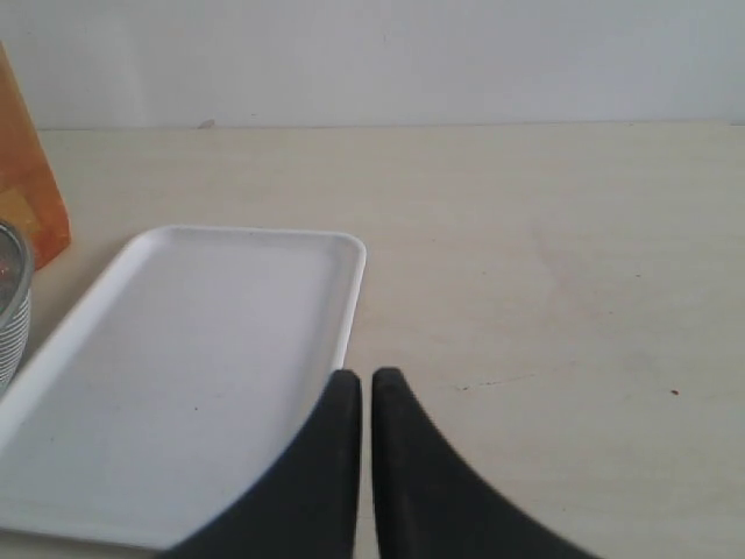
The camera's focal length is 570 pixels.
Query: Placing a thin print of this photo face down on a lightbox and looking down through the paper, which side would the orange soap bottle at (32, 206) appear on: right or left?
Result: right
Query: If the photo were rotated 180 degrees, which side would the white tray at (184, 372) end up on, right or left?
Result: right
